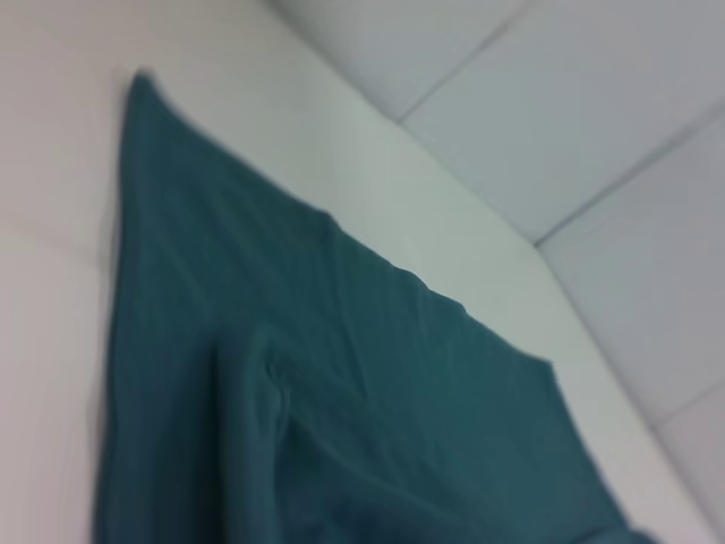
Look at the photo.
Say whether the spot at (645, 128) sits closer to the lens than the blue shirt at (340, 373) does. No
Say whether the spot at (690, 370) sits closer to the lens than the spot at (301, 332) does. No
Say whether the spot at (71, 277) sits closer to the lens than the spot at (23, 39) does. Yes
